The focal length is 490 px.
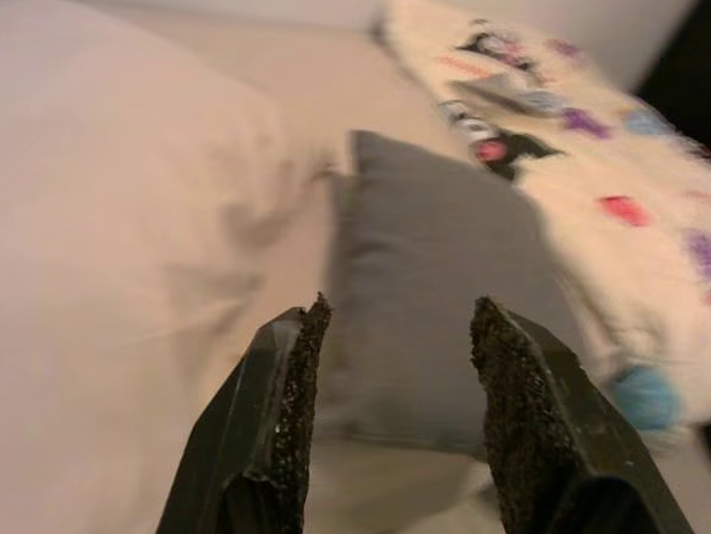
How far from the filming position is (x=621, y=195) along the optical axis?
31.20 inches

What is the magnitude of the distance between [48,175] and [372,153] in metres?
0.343

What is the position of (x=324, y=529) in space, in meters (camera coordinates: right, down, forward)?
(-0.033, 0.277, 0.512)

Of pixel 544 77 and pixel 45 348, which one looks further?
pixel 544 77

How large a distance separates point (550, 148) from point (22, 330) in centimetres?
80.8

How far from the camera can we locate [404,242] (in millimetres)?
449

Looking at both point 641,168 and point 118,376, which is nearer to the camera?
point 118,376

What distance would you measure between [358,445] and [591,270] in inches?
16.92

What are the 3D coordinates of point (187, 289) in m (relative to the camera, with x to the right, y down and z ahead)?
(-0.113, 0.015, 0.325)

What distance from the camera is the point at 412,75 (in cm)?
94.6

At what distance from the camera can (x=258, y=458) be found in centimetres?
6.6

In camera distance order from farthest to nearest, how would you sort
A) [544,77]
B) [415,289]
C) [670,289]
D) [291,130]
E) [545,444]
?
[544,77]
[670,289]
[291,130]
[415,289]
[545,444]

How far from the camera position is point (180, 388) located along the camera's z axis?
29.9 cm

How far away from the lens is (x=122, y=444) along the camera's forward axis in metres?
0.265

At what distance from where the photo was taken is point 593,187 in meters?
0.787

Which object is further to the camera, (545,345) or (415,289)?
(415,289)

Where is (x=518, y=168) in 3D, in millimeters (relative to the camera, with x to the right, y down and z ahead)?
(259, -157, 772)

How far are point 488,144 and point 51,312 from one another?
2.292ft

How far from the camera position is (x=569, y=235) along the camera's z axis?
2.229ft

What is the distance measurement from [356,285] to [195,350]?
166 millimetres

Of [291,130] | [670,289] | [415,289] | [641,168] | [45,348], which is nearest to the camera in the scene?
[45,348]

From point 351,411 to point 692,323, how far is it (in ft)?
1.653

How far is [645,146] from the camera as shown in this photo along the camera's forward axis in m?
0.958
